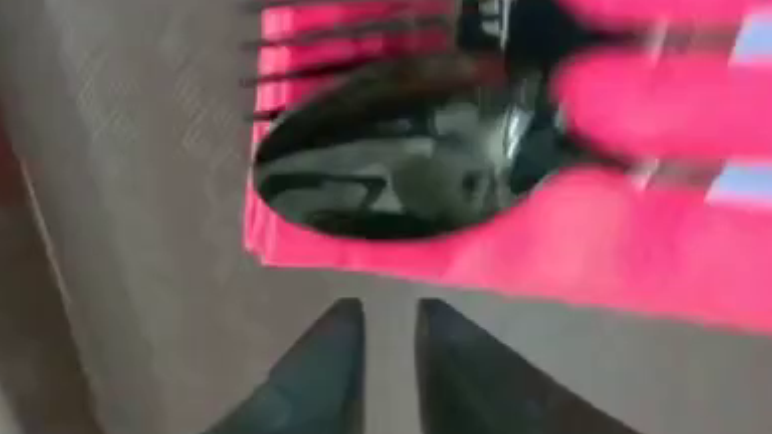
Q1. In which direction and by how much should the end effector translate sideways to align with the fork at column 541, row 23?
a: 3 centimeters to the right
b: 3 centimeters to the left
A1. a

Q2. TCP to the spoon at column 382, row 173, side/vertical/depth components?
a: 0 centimeters to the left, 2 centimeters up, 2 centimeters forward
b: 0 centimeters to the left, 2 centimeters down, 2 centimeters forward
A2. a

Q3. What is the distance between the camera and the fork at column 541, row 23?
a: 12 centimeters
b: 4 centimeters
c: 6 centimeters
A3. a

Q4. Determine the vertical component, in the gripper camera image, of the fork at column 541, row 23's offset from the gripper's pointing line.
a: 5 centimeters up
b: 5 centimeters down
A4. a

